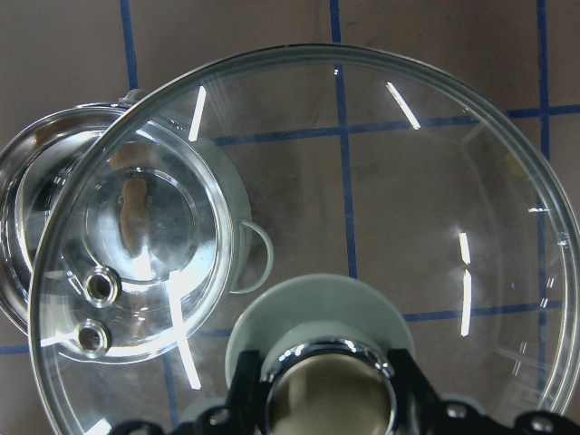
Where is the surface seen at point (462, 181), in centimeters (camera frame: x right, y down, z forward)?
(18.0, -3.6, 45.1)

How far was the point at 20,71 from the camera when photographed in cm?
49.2

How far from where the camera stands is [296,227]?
1.661 feet

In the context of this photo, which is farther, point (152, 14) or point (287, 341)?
point (152, 14)

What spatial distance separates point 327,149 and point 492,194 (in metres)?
0.186

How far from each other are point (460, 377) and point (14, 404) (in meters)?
0.561

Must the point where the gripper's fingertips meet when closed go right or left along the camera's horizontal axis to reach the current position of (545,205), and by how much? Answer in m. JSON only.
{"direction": "right", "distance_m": 0.103}

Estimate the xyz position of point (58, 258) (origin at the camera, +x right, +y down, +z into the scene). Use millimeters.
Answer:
(-103, 19, 181)

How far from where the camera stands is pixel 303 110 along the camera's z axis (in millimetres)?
488

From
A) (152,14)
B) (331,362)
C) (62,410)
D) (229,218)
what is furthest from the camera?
(152,14)

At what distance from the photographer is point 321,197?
504mm

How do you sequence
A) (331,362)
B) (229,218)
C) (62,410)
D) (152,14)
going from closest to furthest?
(331,362)
(62,410)
(229,218)
(152,14)

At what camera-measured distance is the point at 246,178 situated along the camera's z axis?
19.30 inches

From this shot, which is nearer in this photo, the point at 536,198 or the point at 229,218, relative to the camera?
the point at 536,198

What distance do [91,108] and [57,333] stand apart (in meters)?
0.244

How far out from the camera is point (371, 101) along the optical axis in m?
0.479

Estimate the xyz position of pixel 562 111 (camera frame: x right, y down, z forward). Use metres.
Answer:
(0.313, -0.122, 0.488)

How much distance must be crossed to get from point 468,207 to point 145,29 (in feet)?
1.369

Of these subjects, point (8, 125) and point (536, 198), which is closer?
point (536, 198)

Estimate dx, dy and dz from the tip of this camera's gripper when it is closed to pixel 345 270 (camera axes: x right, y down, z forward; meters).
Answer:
(0.051, 0.008, 0.353)

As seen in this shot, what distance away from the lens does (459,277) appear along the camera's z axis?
0.504m

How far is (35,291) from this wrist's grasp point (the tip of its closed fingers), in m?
0.123

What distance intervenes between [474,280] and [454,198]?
3.65 inches

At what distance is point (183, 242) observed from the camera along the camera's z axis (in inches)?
15.19

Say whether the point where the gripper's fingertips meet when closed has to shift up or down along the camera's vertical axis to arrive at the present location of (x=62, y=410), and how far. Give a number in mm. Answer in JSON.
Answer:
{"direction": "down", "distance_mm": 26}

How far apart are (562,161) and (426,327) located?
0.838 ft

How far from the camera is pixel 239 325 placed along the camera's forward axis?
0.503ft
